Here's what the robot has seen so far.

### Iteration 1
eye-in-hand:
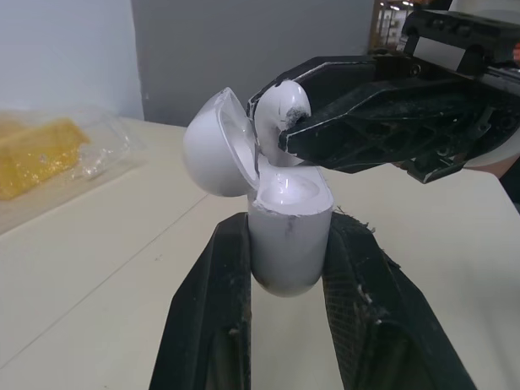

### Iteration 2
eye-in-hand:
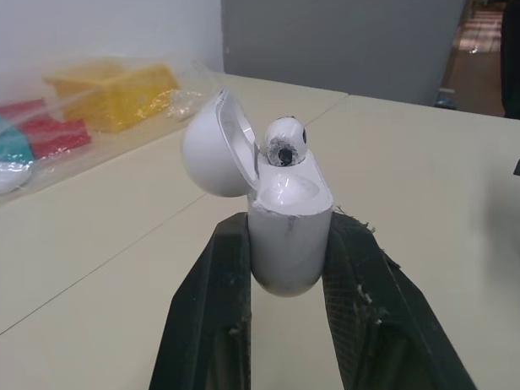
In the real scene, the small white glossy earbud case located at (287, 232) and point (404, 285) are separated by 1.0 inches, point to point.
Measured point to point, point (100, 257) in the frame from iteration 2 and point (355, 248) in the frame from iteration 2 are 10.1 inches apart.
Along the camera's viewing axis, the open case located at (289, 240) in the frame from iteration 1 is 2.9 inches out.
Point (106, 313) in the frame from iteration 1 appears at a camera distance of 10.4 inches.
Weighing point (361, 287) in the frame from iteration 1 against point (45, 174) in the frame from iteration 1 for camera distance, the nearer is point (361, 287) in the frame from iteration 1.
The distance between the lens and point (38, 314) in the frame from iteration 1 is 10.3 inches.
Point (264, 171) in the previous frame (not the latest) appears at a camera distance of 3.2 inches.
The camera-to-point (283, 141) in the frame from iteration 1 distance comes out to 3.2 inches.
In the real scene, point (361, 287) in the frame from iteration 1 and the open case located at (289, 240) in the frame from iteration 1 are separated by 0.7 inches, point to point.
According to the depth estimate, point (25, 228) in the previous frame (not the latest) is 14.8 inches from the camera.
